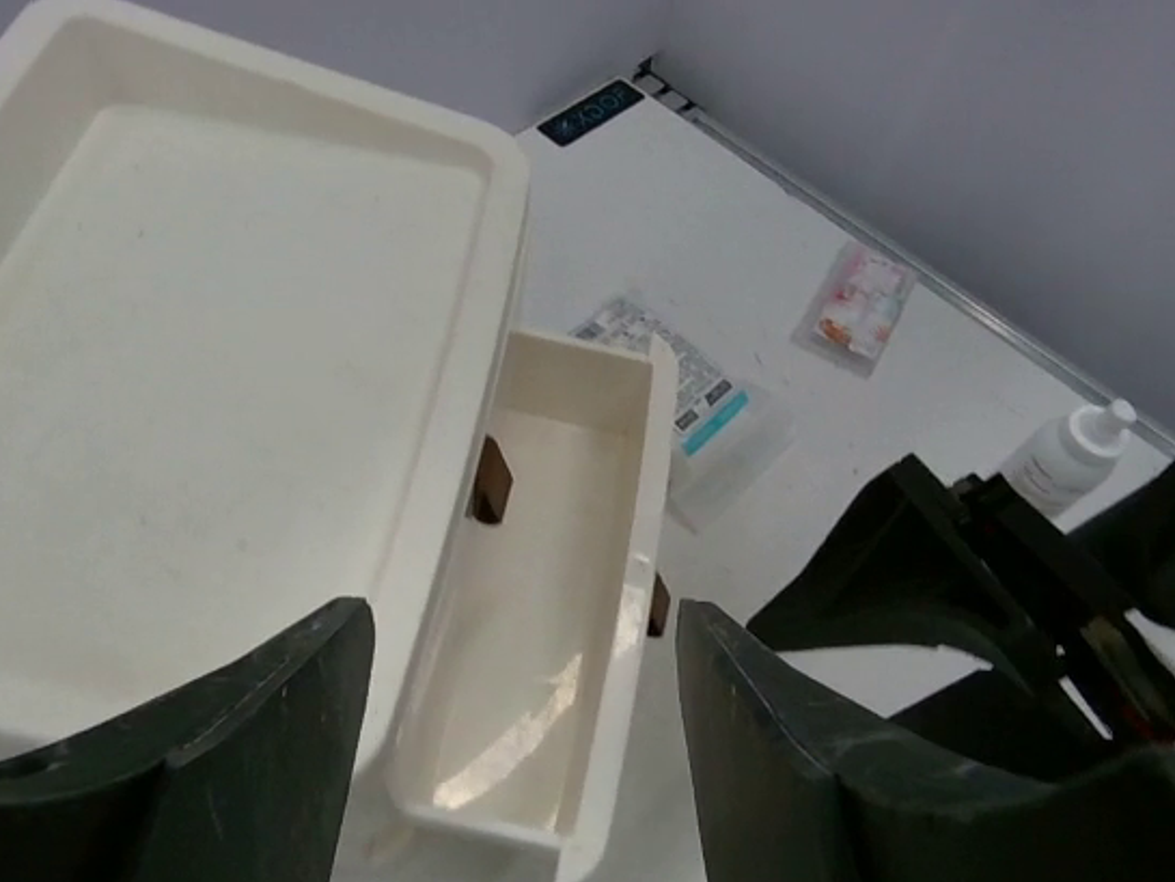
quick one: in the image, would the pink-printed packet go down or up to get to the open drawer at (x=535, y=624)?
down
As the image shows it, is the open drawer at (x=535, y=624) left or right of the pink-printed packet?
left
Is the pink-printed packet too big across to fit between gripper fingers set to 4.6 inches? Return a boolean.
false
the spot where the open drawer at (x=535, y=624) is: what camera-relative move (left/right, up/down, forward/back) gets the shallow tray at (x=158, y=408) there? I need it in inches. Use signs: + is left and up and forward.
[-4.9, -3.5, +5.7]
